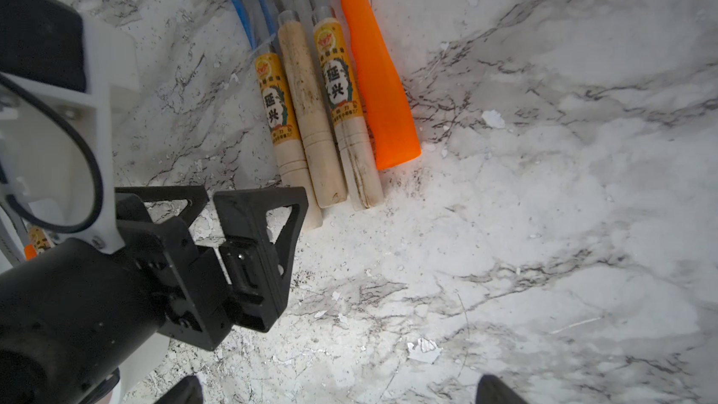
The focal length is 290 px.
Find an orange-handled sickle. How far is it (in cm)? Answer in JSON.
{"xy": [390, 117], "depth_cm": 19.6}
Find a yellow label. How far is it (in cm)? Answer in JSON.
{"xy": [271, 76], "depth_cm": 21.5}
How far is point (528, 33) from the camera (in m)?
0.184
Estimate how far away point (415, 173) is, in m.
0.214
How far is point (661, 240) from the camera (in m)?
0.180
